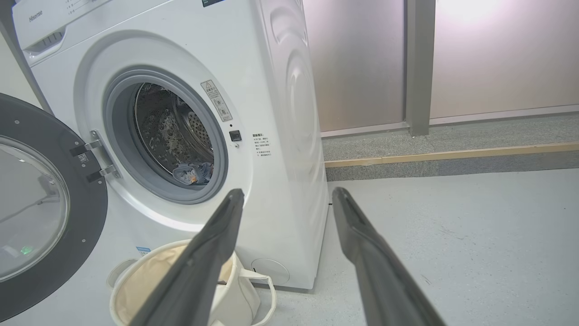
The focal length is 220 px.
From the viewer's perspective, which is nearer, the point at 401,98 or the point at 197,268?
the point at 197,268

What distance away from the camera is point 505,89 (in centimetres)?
110.3

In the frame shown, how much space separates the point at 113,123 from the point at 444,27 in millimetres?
1422

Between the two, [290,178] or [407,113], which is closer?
[290,178]

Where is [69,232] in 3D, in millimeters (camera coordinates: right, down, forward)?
(-531, 170, 516)

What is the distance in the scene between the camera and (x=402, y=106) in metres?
1.308

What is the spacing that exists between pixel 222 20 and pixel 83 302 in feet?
3.370

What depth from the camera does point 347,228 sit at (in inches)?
3.42

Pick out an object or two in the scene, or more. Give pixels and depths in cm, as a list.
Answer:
- grey metal post [418,68]: 108.9 cm
- white front-loading washing machine [280,136]: 44.1 cm
- wood-coloured floor strip [452,154]: 98.3 cm

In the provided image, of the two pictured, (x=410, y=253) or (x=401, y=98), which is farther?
(x=401, y=98)

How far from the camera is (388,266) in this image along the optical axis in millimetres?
69

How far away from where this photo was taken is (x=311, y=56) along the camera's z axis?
4.163 ft

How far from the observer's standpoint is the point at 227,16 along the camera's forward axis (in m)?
0.361

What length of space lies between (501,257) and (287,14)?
876 millimetres

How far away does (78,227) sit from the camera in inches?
21.07

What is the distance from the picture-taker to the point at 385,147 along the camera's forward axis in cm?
115.7

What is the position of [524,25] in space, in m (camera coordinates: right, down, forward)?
(1.103, -0.637, 0.959)

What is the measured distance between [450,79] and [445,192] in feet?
2.115
